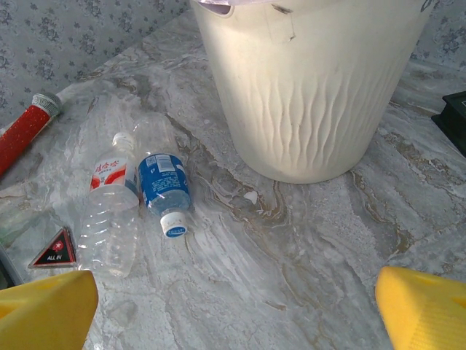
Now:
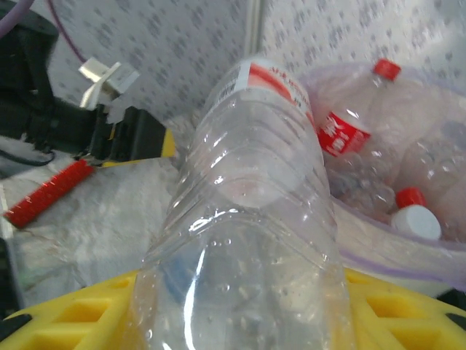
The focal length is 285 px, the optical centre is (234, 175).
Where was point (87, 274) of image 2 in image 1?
[66, 215]
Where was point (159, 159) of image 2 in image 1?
[116, 92]
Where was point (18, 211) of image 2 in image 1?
out of view
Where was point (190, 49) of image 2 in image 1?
out of view
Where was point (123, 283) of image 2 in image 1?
on the gripper
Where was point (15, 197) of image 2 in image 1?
out of view
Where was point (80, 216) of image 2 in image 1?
[46, 166]
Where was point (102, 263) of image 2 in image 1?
[79, 201]
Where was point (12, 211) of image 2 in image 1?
out of view
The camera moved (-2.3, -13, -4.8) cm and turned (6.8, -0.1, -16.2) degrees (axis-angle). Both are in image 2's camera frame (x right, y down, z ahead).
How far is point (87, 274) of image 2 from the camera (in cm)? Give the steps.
Same point in image 1: (66, 215)
Lens distortion: small
With the camera's turn undone = (66, 215) rotated by (-6.8, 0.1, 16.2) degrees = (55, 200)
Disparity in y = 200 - 274 = -74 px
Pixels from centre = 200 - 175 = 25 px
Depth = (focal length * move down - pixels from centre * move ahead) / disparity = (285 * (-13) - 25 * (-4.8)) / (-74) = (-3705 - (-120)) / (-74) = -3585 / (-74) = 48.4 cm
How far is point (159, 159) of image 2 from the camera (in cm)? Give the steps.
Same point in image 1: (116, 92)
Lens distortion: small
With the camera's turn undone = (116, 92) rotated by (-6.8, 0.1, 16.2) degrees = (143, 99)
Disparity in y = 99 - 159 = -60 px
Pixels from centre = 99 - 175 = -76 px
Depth = (focal length * move down - pixels from centre * move ahead) / disparity = (285 * (-13) - (-76) * (-4.8)) / (-60) = (-3705 - 364.8) / (-60) = -4069.8 / (-60) = 67.8 cm
